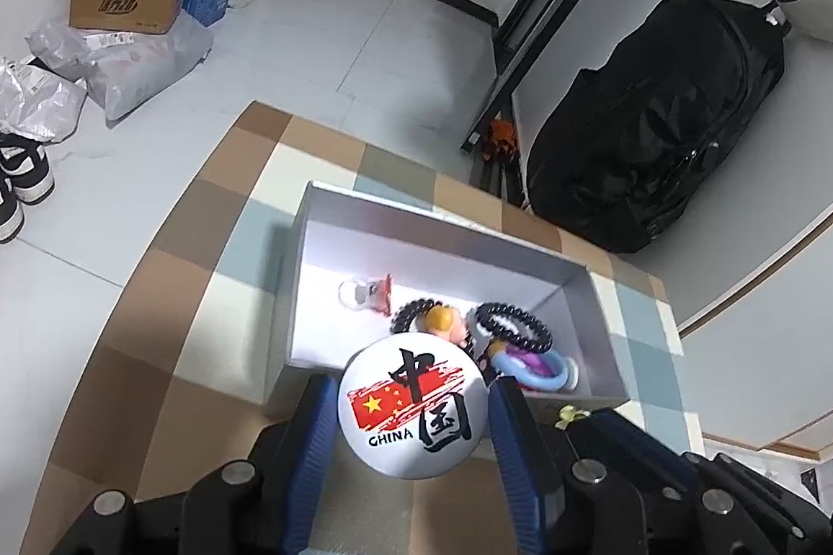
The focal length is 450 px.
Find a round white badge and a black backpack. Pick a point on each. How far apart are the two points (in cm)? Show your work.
Round white badge: pixel (413, 398), depth: about 11.8 cm
Black backpack: pixel (641, 128), depth: about 47.0 cm
Difference in the image plane: about 35.7 cm
Depth difference = 47.0 - 11.8 = 35.2 cm
Total distance = sqrt(difference in the image plane^2 + depth difference^2) = sqrt(35.7^2 + 35.2^2) = 50.1 cm
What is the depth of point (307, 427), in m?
0.092
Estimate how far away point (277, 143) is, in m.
0.302
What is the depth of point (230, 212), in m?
0.249
